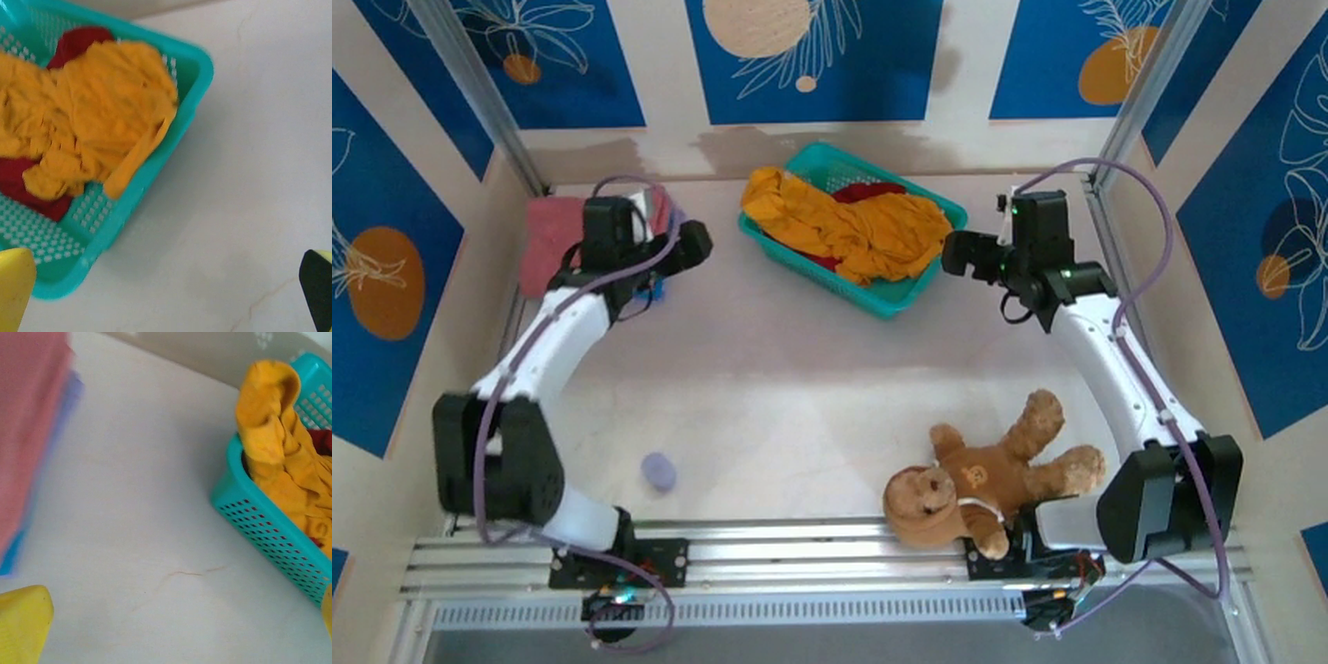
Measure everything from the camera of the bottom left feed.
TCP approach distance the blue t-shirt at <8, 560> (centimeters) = 9
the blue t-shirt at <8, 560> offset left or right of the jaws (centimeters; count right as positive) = -13
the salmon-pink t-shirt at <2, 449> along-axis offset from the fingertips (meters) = 0.09
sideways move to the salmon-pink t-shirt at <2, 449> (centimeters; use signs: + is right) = -11
